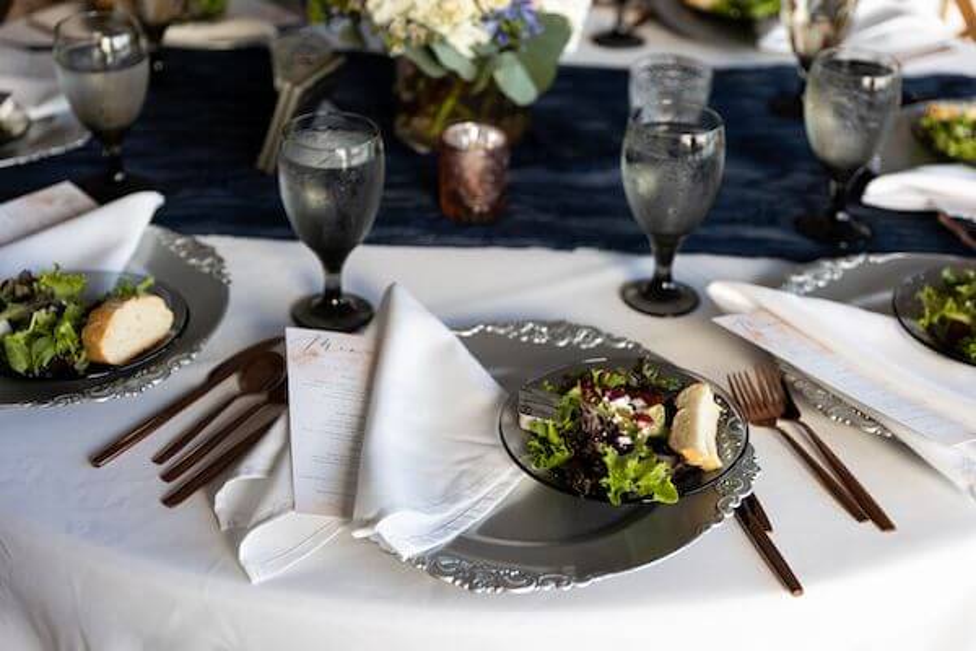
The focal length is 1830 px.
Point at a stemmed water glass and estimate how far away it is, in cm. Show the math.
Pixel: (332, 204)
Edge pixels: (331, 113), (332, 329)
Size in pixels = √((332 − 331)² + (329 − 113)²) = 216 px
Actual size ≈ 18.9 cm
Distance from the camera = focal length × actual size ÷ size in pixels = 1830 × 18.9 ÷ 216 = 160.1 cm
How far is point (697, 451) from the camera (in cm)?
136.8
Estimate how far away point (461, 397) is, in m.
1.49
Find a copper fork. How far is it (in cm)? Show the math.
Pixel: (822, 446)
Edge pixels: (760, 367), (888, 529)
Size in pixels = √((888 − 760)² + (529 − 367)²) = 206 px
Actual size ≈ 17.2 cm
Distance from the camera = focal length × actual size ÷ size in pixels = 1830 × 17.2 ÷ 206 = 152.8 cm
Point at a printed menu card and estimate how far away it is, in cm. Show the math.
Pixel: (327, 417)
Edge pixels: (324, 515), (329, 332)
Size in pixels = √((329 − 324)² + (515 − 332)²) = 183 px
Actual size ≈ 14.7 cm
Distance from the camera = focal length × actual size ÷ size in pixels = 1830 × 14.7 ÷ 183 = 147.0 cm
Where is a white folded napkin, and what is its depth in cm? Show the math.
Pixel: (396, 458)
Edge pixels: (243, 562), (493, 380)
Size in pixels = √((493 − 243)² + (562 − 380)²) = 309 px
Actual size ≈ 23.9 cm
Distance from the camera = focal length × actual size ÷ size in pixels = 1830 × 23.9 ÷ 309 = 141.5 cm
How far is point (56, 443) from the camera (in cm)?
146.9
